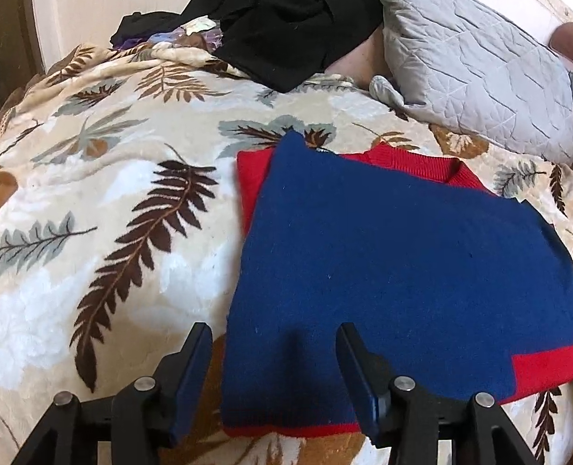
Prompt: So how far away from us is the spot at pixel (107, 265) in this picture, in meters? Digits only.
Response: 0.180

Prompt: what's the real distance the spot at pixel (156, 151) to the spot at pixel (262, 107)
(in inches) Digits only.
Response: 7.0

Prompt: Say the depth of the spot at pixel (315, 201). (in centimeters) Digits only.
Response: 22.1

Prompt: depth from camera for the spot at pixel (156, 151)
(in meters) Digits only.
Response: 0.260

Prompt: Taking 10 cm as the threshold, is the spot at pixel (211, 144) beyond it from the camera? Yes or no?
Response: yes

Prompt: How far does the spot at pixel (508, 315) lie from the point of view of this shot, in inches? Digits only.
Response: 6.9

